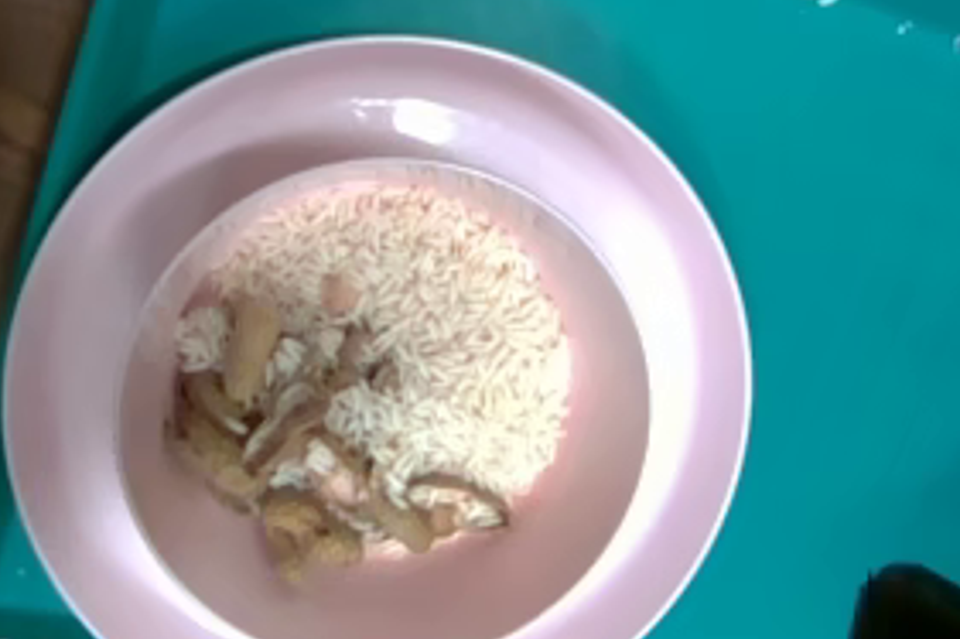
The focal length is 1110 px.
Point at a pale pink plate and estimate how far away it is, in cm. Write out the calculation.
Pixel: (363, 97)
Endpoints: (5, 392), (749, 392)
Apparent size = 749 - 5 = 744 px
True size ≈ 18.7 cm
Depth = focal length · true size / apparent size = 1110 · 18.7 / 744 = 27.9 cm
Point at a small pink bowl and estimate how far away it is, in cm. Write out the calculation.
Pixel: (401, 609)
Endpoints: (121, 413), (647, 413)
Apparent size = 647 - 121 = 526 px
True size ≈ 12.8 cm
Depth = focal length · true size / apparent size = 1110 · 12.8 / 526 = 27.0 cm
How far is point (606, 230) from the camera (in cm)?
28.0
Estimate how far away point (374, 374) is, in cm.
27.2
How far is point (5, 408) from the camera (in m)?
0.270
